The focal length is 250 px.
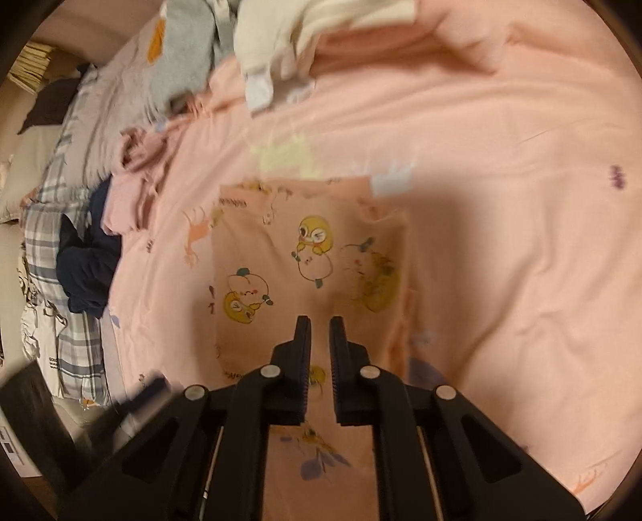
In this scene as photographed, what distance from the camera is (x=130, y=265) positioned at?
1.387 feet

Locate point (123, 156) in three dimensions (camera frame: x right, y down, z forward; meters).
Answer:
(-0.374, -0.202, 0.325)

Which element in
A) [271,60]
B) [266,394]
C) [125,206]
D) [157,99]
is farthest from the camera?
[125,206]

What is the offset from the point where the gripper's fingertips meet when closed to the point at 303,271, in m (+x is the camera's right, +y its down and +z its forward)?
(-0.015, -0.030, 0.073)

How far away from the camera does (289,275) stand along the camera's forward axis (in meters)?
0.206

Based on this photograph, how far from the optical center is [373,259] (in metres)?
0.183

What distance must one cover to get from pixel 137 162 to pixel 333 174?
1.245 feet

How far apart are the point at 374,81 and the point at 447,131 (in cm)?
9.8

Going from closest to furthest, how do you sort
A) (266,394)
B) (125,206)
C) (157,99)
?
(266,394)
(157,99)
(125,206)

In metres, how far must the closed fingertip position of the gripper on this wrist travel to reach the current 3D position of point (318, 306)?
0.067

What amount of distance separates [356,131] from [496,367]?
0.849 feet

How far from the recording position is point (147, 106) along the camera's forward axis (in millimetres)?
343

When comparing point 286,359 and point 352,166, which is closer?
point 286,359

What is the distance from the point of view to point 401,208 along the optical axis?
0.204m

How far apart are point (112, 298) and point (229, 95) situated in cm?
53.7

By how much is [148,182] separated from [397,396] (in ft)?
1.557

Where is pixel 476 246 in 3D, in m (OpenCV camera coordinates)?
(0.129, -0.014, 0.175)

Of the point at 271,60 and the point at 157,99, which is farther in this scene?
the point at 157,99

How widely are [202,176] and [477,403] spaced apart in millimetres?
435

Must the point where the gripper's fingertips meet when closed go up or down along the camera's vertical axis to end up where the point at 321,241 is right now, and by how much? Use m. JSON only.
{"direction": "up", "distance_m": 0.054}

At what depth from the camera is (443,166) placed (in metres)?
0.187

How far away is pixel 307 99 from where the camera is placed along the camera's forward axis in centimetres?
24.3

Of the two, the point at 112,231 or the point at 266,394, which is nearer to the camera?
the point at 266,394

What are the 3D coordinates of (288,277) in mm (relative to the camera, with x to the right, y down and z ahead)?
(-27, 12, 206)

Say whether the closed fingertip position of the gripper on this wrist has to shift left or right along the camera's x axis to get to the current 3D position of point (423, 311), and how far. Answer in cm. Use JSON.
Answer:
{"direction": "right", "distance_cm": 8.4}

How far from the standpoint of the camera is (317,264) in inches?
7.82

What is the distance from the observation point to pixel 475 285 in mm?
174
